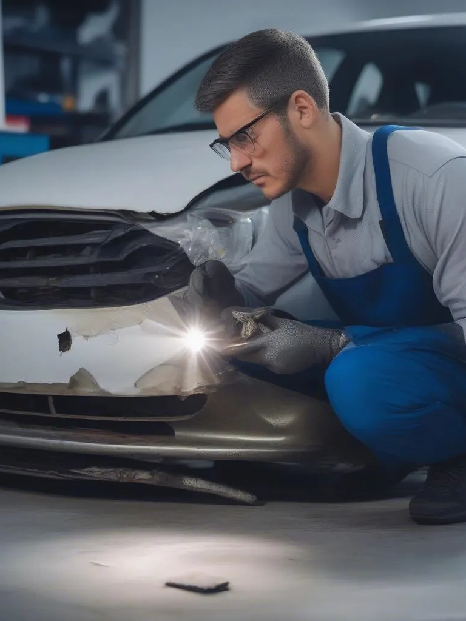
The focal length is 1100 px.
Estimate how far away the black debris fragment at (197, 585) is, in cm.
194.2
